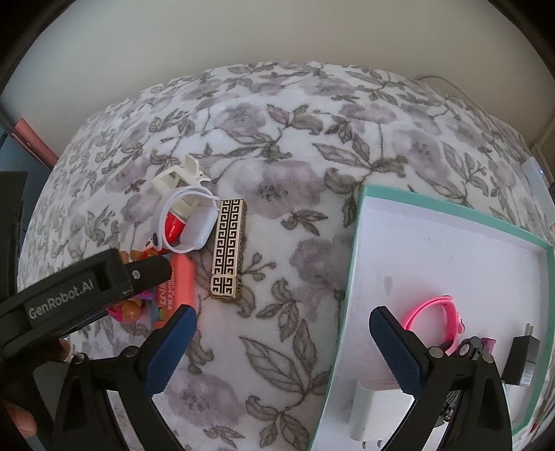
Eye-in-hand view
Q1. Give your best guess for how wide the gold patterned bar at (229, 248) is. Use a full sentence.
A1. In reality, the gold patterned bar at (229, 248) is 2.4 centimetres wide.

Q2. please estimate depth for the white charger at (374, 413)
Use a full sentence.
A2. The white charger at (374, 413) appears at a camera distance of 9.2 centimetres.

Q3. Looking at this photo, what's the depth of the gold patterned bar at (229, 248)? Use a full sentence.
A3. The distance from the camera to the gold patterned bar at (229, 248) comes out to 15.8 centimetres.

